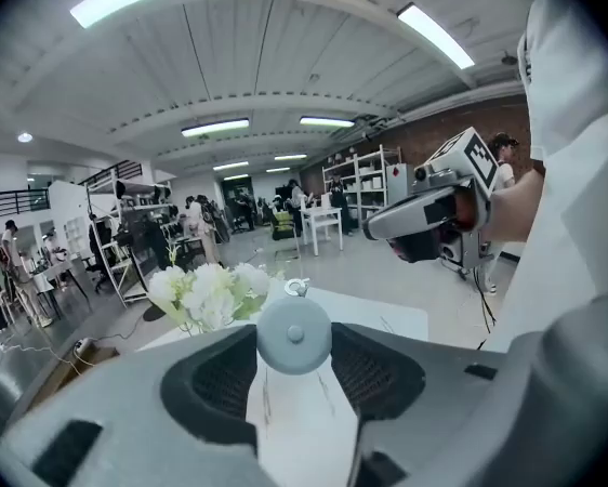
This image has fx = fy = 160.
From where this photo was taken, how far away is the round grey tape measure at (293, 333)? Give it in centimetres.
8.8 centimetres

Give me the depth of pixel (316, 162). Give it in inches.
210.1 inches

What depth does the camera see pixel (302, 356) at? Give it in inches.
3.3 inches

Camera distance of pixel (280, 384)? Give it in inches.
11.1 inches

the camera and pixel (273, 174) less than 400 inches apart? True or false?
True

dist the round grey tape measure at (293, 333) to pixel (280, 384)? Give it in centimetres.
32.0 centimetres

